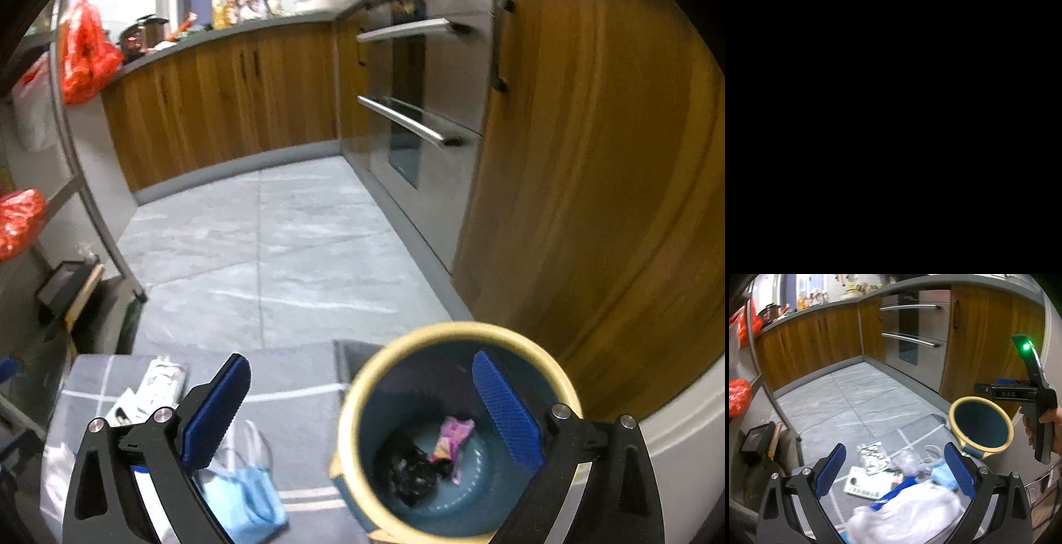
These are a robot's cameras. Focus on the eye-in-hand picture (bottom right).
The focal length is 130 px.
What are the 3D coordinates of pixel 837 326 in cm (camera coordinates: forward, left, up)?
(101.5, 58.7, 86.9)

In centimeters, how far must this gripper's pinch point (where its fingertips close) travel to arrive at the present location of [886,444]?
23.5

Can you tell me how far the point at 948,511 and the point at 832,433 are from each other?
700mm

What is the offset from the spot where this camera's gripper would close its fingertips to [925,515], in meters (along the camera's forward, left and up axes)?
(0.001, -0.045, -0.114)

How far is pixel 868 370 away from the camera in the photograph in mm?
1276

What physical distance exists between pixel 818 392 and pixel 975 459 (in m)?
1.205

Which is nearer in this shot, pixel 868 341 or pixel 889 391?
pixel 889 391

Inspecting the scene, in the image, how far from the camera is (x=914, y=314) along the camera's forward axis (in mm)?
585

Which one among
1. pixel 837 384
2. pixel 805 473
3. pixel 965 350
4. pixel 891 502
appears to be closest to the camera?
pixel 805 473

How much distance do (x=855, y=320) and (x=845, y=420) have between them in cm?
109.9

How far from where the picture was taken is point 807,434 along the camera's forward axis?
0.662 m

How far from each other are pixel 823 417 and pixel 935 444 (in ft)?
2.432

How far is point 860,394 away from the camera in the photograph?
95.6 centimetres

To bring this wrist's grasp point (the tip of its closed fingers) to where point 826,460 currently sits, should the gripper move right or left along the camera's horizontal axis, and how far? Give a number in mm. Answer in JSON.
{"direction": "left", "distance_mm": 51}

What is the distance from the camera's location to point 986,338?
1.166 feet

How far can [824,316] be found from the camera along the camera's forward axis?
872mm

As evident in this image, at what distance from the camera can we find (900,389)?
991 millimetres

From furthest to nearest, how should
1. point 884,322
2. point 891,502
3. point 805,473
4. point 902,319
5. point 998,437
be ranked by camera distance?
point 884,322 → point 902,319 → point 998,437 → point 891,502 → point 805,473

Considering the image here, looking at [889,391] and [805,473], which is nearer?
[805,473]

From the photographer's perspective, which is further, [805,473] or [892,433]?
[892,433]

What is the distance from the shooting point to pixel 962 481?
7.3cm

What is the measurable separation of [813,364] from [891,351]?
855mm

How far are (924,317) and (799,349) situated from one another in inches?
45.93

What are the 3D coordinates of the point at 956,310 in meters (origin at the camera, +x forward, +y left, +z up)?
(0.386, -0.279, 0.449)

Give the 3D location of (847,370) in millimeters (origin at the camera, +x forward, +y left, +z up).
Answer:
(1326, 523, 454)

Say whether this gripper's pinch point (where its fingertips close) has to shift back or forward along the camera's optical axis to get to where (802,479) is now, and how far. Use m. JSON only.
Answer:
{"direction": "back", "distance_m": 0.074}

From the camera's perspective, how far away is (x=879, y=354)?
1121mm
